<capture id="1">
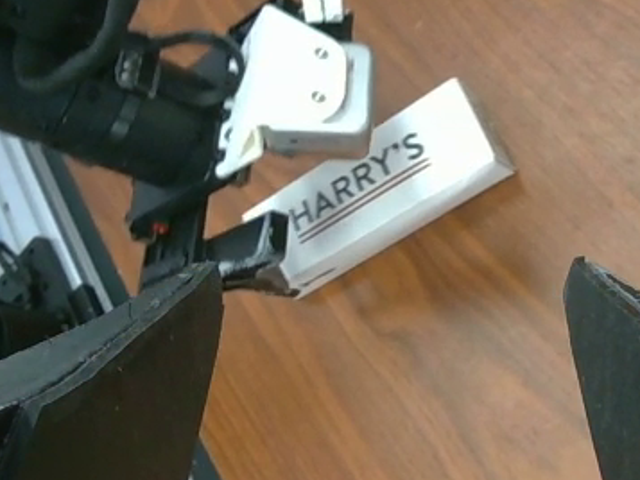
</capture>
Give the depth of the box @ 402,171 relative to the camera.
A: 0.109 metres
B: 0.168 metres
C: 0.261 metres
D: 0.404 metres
D
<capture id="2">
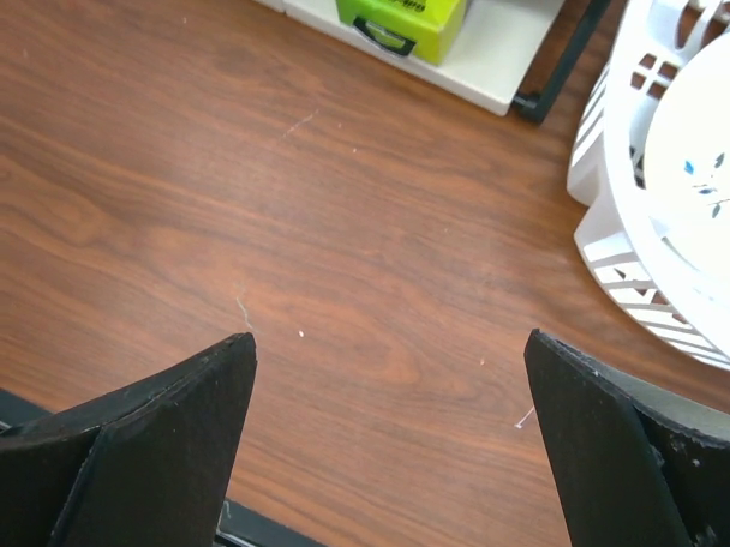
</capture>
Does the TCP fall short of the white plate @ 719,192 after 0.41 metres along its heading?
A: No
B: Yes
A
